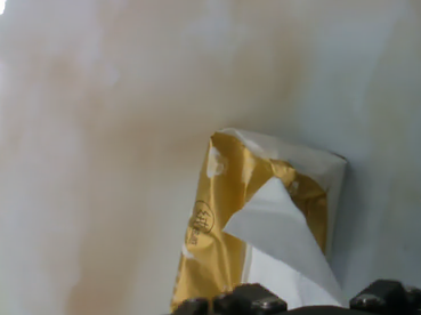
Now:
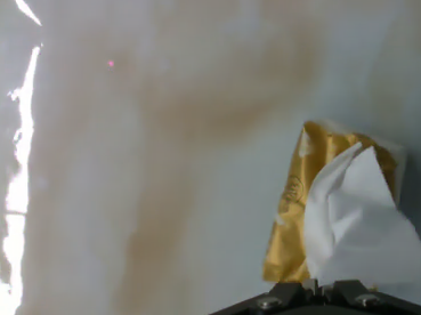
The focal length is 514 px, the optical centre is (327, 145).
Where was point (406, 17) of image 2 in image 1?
[414, 20]
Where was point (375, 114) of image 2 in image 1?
[375, 139]
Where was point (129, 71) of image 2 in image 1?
[74, 84]
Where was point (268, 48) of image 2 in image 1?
[244, 57]
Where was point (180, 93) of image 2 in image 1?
[136, 110]
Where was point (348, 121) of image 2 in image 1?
[341, 147]
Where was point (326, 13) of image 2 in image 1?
[315, 14]
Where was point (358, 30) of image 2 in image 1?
[355, 35]
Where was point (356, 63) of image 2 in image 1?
[352, 76]
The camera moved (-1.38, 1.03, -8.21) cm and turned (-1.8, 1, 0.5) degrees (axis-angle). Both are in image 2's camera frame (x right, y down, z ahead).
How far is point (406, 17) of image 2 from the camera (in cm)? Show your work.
Same point in image 1: (414, 20)
Lens distortion: small
Corrected for the turn = (414, 20) rotated by (1.8, -1, -0.5) degrees = (404, 2)
Parallax in y = 2 - 17 = -15 px
Pixels from centre = 2 - 145 = -143 px
Depth = (focal length * move down - pixels from centre * move ahead) / parallax = (514 * 1.03 - (-143) * (-8.21)) / (-15) = (529.42 - 1174.03) / (-15) = -644.61 / (-15) = 43.0 cm
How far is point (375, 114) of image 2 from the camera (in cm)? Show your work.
Same point in image 1: (375, 139)
Lens distortion: small
Corrected for the turn = (375, 139) rotated by (1.8, -1, -0.5) degrees = (366, 122)
Parallax in x = 366 - 375 = -9 px, too small to triangulate
Estimated depth: about 43.5 cm
